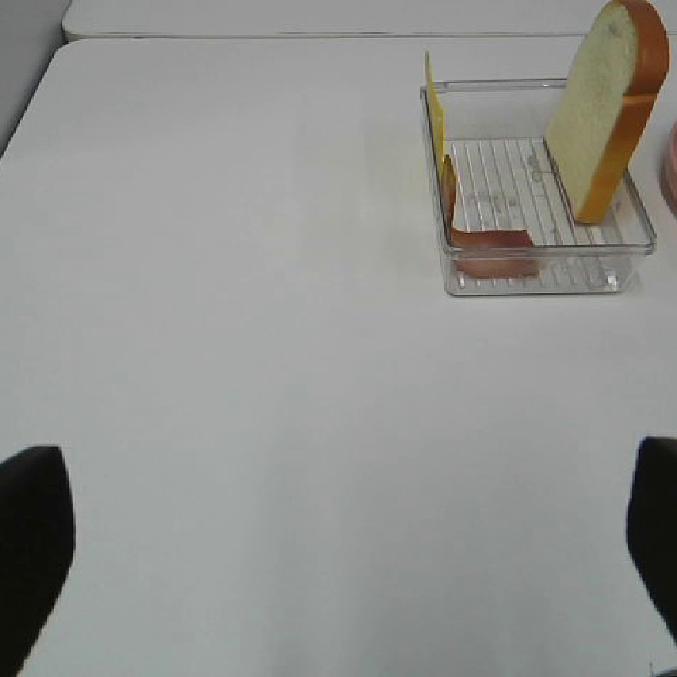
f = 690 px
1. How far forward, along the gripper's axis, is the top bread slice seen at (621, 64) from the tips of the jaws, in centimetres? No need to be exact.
about 37 cm
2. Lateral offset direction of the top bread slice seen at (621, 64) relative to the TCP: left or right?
right
